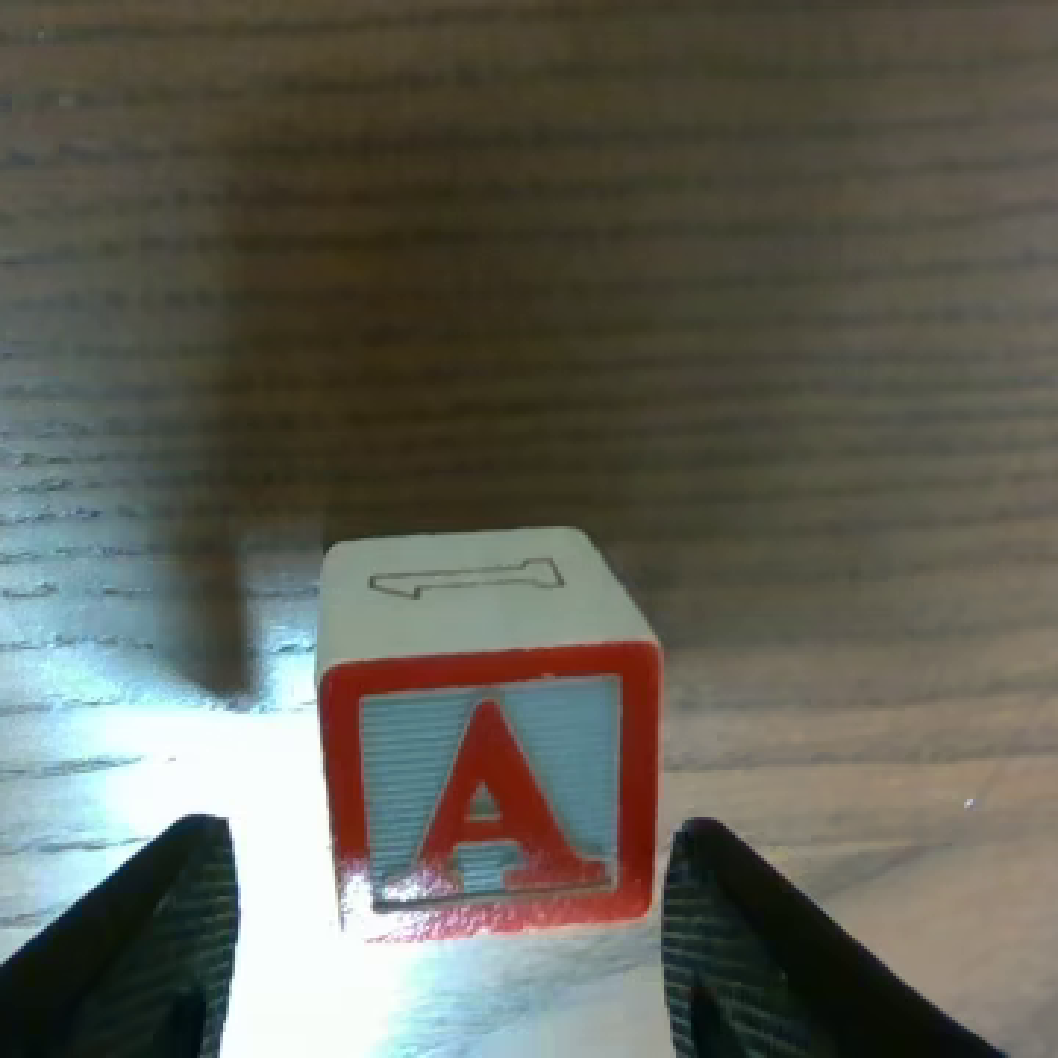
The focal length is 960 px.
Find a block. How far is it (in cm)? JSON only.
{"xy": [489, 656], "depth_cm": 8.0}
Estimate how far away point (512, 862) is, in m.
0.09
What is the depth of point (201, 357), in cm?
9.8
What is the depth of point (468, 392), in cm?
10.2
